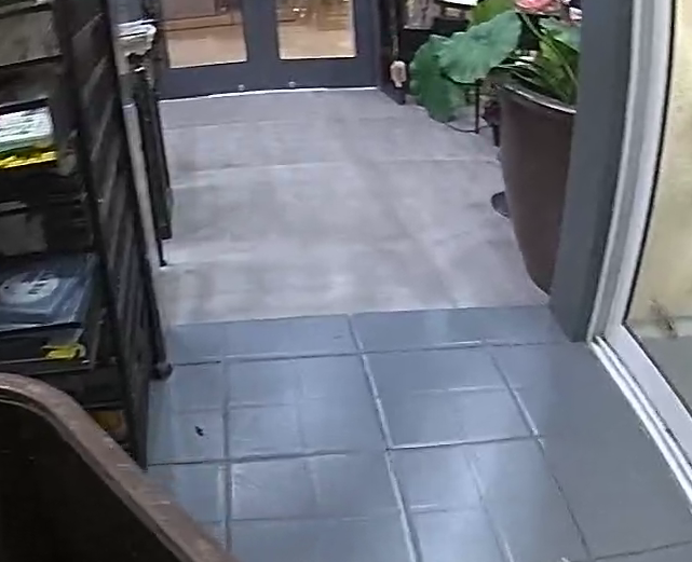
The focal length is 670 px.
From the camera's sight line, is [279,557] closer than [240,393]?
Yes

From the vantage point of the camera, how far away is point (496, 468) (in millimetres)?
1152

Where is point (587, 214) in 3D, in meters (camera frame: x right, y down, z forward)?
(0.536, -0.163, 1.395)

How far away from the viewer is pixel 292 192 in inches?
103.17

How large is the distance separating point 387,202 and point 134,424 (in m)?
1.83

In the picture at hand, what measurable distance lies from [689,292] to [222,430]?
1111 mm

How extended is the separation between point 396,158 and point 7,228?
2460mm

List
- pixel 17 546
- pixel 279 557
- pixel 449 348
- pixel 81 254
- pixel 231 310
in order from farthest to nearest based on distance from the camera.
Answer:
pixel 231 310, pixel 449 348, pixel 279 557, pixel 81 254, pixel 17 546

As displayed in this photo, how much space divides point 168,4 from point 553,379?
3521 millimetres

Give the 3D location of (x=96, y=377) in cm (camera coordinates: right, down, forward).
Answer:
(-31.3, 11.8, 78.9)

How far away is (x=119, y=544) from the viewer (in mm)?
255

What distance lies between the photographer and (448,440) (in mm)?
1215

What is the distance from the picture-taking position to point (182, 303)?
1840mm

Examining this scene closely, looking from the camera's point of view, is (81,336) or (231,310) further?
(231,310)

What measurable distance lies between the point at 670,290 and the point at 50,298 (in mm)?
1299

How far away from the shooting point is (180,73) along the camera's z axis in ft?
13.35

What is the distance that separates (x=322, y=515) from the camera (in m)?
1.04

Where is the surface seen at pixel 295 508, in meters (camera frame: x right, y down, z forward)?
(-0.076, 0.372, 1.048)

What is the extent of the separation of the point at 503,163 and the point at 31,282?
1572 mm

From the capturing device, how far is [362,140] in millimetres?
3253

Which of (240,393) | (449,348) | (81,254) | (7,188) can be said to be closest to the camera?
(7,188)

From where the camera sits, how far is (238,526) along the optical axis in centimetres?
100.4

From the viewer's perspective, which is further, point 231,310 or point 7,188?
point 231,310
